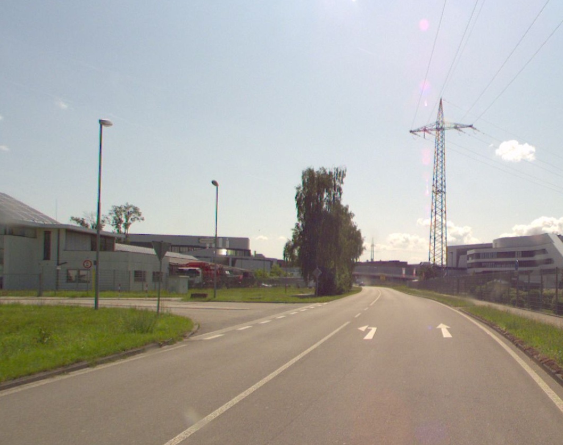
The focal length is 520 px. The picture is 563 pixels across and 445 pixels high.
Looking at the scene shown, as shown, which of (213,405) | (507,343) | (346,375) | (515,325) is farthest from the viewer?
(515,325)

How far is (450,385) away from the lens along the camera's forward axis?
274 inches

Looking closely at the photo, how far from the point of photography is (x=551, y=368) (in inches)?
288

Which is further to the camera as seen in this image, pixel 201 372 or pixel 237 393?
pixel 201 372

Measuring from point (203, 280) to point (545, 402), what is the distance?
227 feet

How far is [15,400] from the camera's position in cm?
801

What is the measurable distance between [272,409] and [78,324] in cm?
1577

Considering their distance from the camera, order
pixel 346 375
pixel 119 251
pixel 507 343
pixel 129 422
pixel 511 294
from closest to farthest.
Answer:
pixel 129 422
pixel 346 375
pixel 507 343
pixel 511 294
pixel 119 251

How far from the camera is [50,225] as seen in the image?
61.1 metres

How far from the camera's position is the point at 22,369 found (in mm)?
9615

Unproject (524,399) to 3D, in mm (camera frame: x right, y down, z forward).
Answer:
(3070, 2218, 5900)

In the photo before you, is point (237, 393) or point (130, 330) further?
point (130, 330)

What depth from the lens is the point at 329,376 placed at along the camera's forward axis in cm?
843

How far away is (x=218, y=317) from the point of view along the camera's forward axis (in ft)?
79.8

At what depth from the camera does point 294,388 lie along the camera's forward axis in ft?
24.8

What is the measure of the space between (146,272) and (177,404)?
59088 mm

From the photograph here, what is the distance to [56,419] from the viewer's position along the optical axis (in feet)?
21.8

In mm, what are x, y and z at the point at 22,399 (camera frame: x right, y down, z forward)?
(-3367, 2422, 8084)

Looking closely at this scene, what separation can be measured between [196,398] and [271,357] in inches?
154

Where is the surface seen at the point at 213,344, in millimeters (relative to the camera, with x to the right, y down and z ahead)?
(-1625, 3176, 14336)

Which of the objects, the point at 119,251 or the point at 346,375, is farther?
the point at 119,251

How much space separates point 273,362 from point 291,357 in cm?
62

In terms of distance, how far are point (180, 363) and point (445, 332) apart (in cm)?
761
